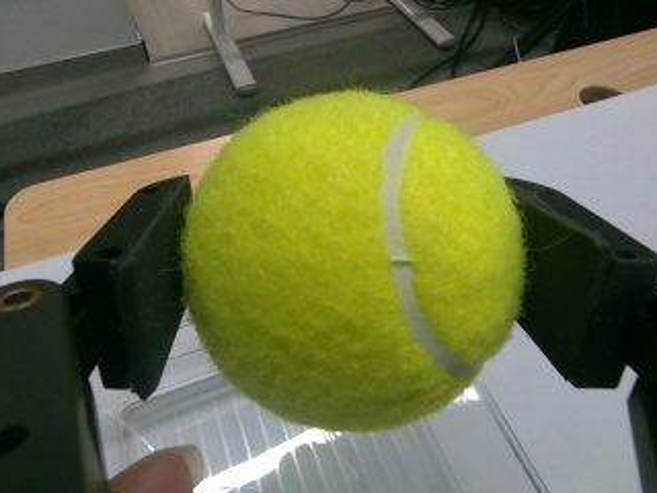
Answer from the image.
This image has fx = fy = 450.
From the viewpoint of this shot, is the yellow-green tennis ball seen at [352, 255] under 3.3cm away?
No
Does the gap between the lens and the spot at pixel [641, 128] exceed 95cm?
No
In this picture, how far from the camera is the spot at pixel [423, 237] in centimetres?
7.5cm
